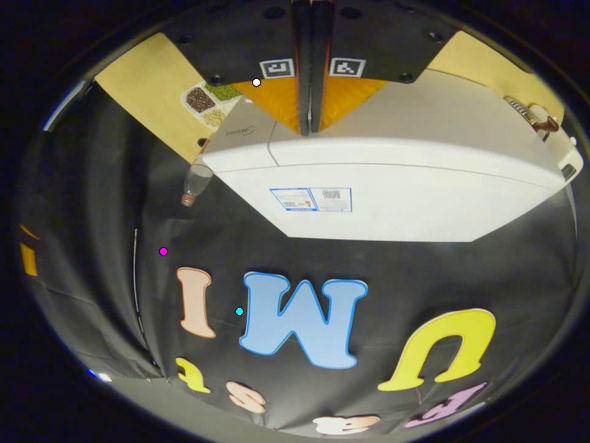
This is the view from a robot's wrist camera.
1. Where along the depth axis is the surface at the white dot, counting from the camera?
0.076 meters from the camera.
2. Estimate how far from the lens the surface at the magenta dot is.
It's 0.663 meters away.
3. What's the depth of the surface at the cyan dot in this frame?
The camera is 0.530 meters from the surface at the cyan dot.
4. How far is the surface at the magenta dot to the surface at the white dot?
About 0.813 meters.
